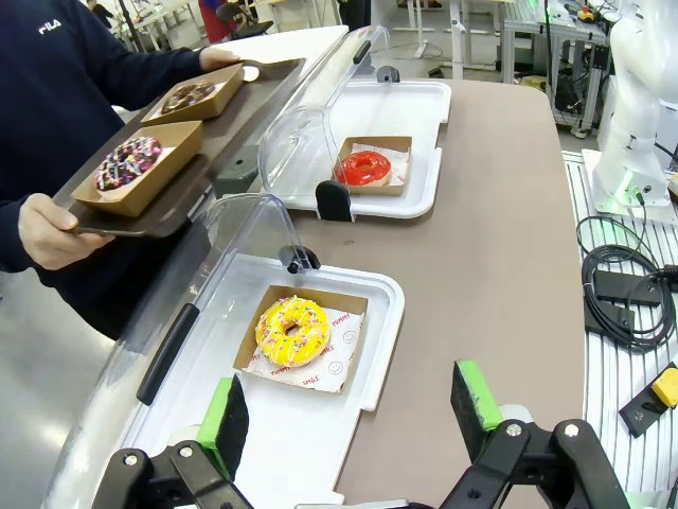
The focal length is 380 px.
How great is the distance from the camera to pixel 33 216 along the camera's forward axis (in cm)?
31.9

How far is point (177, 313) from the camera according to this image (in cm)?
32.4

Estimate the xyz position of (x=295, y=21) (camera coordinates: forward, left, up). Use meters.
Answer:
(2.893, 0.372, 2.070)

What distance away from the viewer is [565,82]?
2.05 metres

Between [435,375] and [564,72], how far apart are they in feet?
8.36

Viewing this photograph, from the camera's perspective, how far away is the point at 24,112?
400mm

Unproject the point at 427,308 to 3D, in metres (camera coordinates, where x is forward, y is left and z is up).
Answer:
(0.494, -0.118, -0.064)

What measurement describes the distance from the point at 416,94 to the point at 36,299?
2.61 metres

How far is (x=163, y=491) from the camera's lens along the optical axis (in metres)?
0.09

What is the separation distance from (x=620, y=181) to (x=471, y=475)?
0.87m

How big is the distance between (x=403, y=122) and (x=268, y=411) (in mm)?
616

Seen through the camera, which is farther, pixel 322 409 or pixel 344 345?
pixel 344 345

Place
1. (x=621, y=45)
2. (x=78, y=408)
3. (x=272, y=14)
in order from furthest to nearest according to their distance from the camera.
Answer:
(x=272, y=14), (x=78, y=408), (x=621, y=45)

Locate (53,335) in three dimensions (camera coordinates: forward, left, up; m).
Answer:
(1.801, 1.683, -0.451)

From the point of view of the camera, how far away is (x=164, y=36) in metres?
3.39

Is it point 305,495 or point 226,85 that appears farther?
point 226,85

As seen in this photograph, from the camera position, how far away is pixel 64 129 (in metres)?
0.47

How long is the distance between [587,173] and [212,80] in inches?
33.81

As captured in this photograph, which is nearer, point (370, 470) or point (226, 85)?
point (370, 470)

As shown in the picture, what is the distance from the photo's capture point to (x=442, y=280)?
20.35 inches

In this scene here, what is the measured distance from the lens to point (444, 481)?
35.3 centimetres

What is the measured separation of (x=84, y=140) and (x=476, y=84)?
87.1 centimetres

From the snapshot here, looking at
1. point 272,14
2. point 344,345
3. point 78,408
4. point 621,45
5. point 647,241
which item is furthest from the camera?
point 272,14
